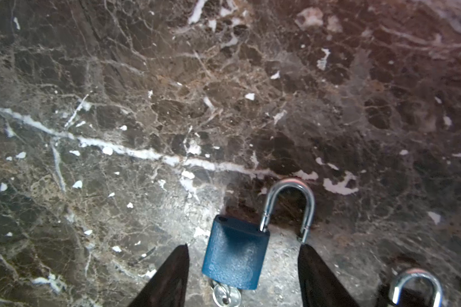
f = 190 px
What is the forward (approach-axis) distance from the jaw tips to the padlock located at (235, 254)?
roughly 1.7 centimetres
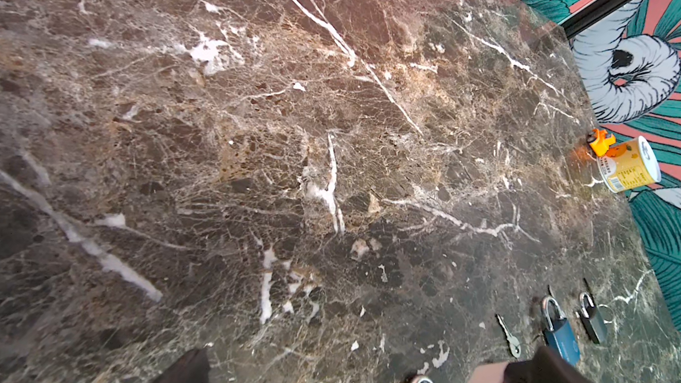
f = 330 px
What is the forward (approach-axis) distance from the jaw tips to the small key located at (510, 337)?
roughly 14.7 centimetres
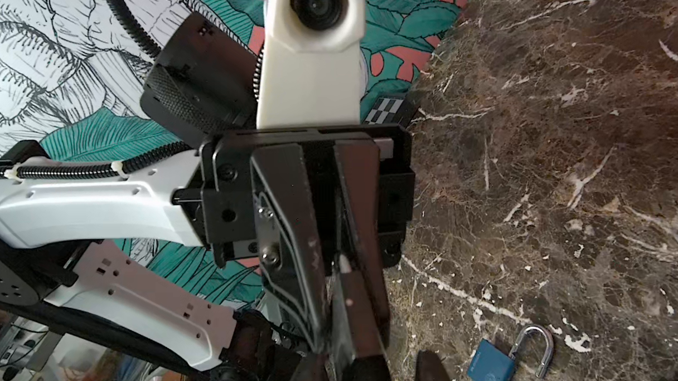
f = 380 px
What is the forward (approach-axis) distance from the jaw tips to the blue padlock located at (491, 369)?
roughly 15.7 centimetres
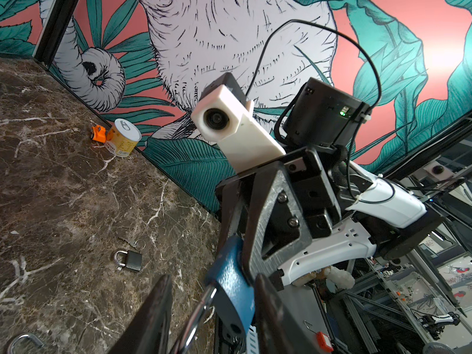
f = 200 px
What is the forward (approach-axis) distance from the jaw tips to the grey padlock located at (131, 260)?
roughly 19.5 centimetres
